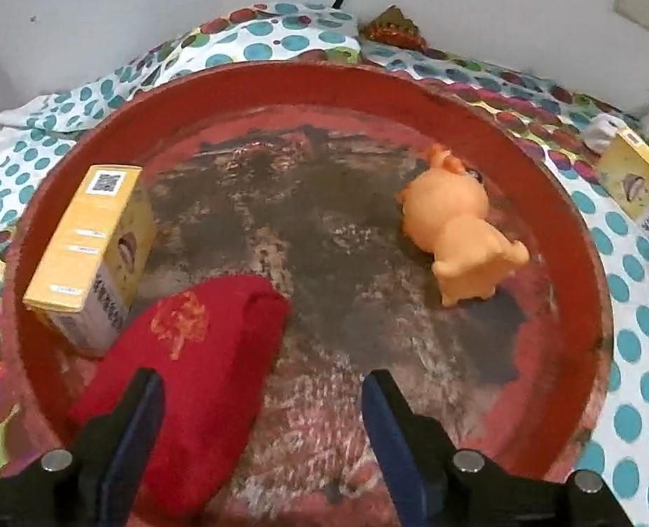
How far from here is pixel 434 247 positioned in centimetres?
22.5

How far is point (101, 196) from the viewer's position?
0.605ft

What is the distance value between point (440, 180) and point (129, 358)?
0.572 feet

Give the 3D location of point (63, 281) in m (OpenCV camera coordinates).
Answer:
(-0.108, 0.008, 0.155)

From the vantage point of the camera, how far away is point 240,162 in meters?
0.277

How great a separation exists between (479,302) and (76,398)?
0.218 metres

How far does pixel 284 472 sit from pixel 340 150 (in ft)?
0.691

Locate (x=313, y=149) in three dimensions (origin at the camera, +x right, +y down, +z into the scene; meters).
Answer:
(-0.007, -0.079, 0.291)

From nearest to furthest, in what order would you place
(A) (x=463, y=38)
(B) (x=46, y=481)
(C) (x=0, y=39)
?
(B) (x=46, y=481)
(A) (x=463, y=38)
(C) (x=0, y=39)

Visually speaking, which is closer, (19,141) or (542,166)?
(542,166)

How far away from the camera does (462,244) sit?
0.662ft

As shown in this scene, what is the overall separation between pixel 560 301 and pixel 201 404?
0.686 feet

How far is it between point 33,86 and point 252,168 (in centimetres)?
56.4

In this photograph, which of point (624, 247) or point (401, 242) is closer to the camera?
point (401, 242)

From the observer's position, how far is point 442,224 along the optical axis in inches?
8.45

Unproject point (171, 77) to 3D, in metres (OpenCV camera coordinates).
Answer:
(-0.124, -0.157, 0.318)

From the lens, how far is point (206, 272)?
0.225 metres

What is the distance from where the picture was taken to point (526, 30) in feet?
1.208

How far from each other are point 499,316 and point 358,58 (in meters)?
0.247

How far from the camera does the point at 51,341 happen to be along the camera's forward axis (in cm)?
18.1

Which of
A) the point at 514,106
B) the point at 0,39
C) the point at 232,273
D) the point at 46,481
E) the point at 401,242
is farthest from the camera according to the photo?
the point at 0,39

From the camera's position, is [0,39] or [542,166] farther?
[0,39]

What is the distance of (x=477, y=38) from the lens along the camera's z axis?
393 mm
